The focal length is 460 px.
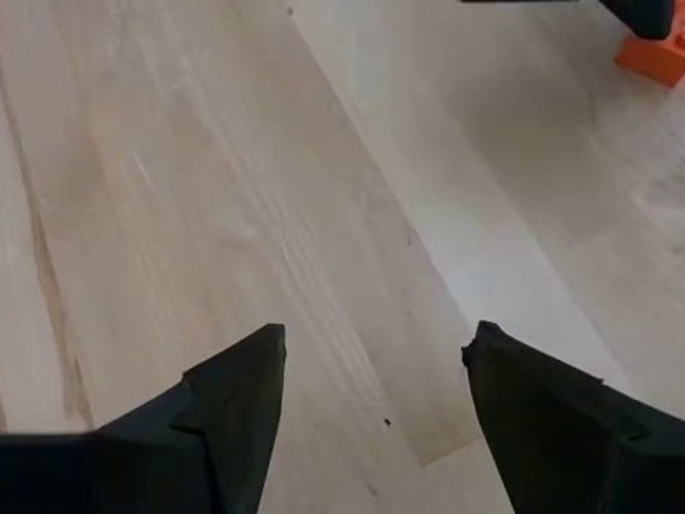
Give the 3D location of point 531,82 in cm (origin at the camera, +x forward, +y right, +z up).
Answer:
(23.7, 9.7, 8.9)

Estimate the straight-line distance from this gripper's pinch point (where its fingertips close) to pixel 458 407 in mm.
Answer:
111

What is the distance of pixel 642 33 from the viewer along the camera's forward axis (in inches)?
7.99

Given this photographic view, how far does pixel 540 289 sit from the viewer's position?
0.685ft

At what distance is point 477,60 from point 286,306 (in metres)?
0.16

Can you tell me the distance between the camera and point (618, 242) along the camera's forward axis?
0.21 meters

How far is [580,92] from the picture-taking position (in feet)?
0.76

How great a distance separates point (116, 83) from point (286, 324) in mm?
193

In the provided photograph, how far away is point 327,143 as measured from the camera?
249 mm

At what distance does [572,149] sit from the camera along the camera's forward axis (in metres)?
0.22

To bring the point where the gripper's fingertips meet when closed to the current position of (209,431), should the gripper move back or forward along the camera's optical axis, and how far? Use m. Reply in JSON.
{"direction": "back", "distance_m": 0.052}

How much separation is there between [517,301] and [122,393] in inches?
7.76

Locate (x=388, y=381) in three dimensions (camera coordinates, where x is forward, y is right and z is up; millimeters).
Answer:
(210, 21, -56)

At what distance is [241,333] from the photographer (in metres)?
0.23

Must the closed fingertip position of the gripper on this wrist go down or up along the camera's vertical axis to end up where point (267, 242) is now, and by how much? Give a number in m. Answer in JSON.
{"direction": "up", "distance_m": 0.027}

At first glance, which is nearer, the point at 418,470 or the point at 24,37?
the point at 418,470

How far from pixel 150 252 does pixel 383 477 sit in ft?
0.54

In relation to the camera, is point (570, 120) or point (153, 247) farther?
point (153, 247)

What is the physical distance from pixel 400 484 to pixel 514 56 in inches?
8.56

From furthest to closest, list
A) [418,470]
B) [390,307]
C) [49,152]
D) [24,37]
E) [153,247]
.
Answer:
[24,37]
[49,152]
[153,247]
[390,307]
[418,470]

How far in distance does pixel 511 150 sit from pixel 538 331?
89mm

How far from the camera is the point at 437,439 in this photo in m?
0.20

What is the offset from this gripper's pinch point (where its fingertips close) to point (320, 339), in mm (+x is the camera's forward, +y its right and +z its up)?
(111, -20, -20)

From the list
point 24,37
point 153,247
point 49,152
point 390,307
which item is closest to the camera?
point 390,307

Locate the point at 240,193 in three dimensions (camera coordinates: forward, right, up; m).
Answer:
(0.250, -0.055, 0.034)

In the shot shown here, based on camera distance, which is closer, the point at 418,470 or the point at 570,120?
the point at 418,470

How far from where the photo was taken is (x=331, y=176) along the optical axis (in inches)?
9.57
